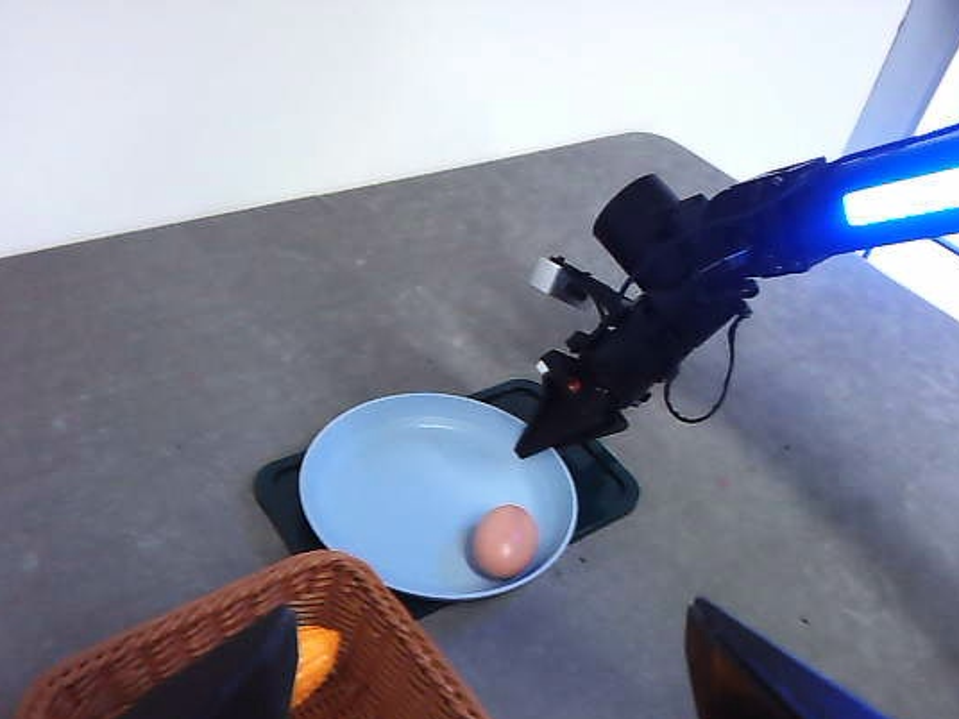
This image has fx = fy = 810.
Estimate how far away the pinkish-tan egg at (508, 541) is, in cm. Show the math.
Physical size ≈ 4.7 cm
Edges: (471, 541), (537, 541)
Size in the image = 537 − 471 = 66 px
Depth = focal length × physical size / size in the image = 810 × 4.7 / 66 = 57.7 cm
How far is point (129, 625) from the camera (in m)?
0.506
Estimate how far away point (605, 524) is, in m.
0.633
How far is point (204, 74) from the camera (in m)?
0.752
